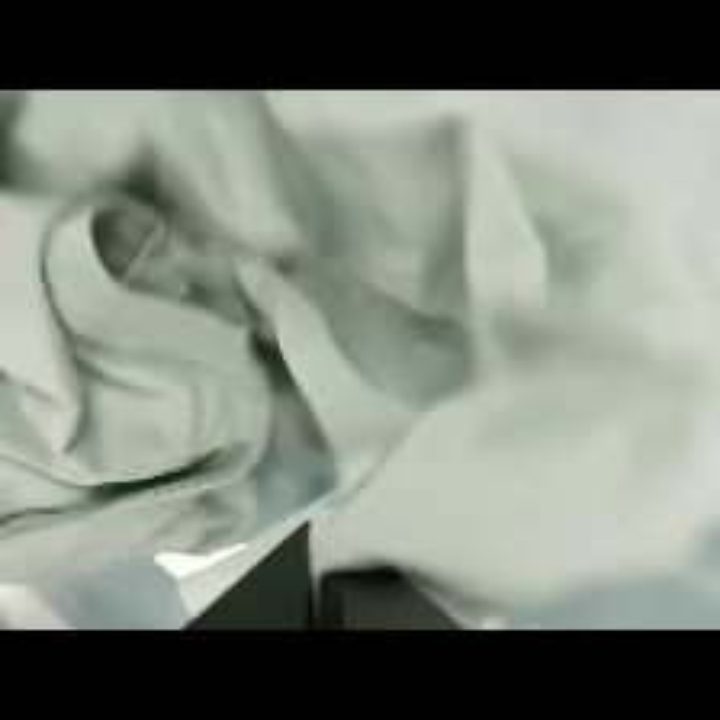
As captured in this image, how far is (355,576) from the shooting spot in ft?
0.514

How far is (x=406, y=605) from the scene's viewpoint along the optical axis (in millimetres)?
140

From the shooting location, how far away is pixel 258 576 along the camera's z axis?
0.154m
